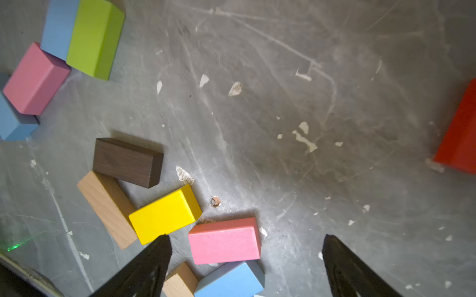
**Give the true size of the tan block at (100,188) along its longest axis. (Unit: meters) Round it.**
0.08

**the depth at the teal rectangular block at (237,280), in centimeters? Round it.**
15

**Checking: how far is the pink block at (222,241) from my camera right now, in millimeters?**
148

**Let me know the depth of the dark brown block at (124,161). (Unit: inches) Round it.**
6

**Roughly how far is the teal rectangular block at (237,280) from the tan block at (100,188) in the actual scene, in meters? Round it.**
0.15

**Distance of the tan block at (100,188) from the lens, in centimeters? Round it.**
16

